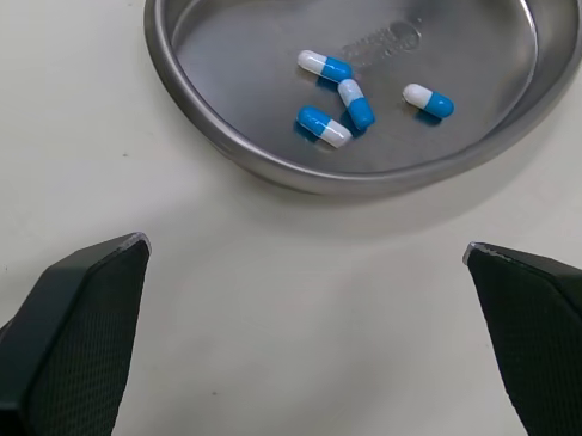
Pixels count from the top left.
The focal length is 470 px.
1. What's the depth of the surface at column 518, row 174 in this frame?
The surface at column 518, row 174 has a depth from the camera of 17.3 cm.
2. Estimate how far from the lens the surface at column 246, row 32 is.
Seen from the camera, the surface at column 246, row 32 lies at a depth of 16.6 cm.
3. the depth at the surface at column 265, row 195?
Looking through the camera, the surface at column 265, row 195 is about 14.9 cm away.
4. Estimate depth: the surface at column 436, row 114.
The surface at column 436, row 114 appears at a camera distance of 17.3 cm.
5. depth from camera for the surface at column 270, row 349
The image puts the surface at column 270, row 349 at a depth of 13.2 cm.
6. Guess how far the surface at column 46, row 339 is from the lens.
From the viewpoint of this photo, the surface at column 46, row 339 is 5.9 cm away.
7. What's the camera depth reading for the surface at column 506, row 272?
The surface at column 506, row 272 is at a depth of 8.9 cm.
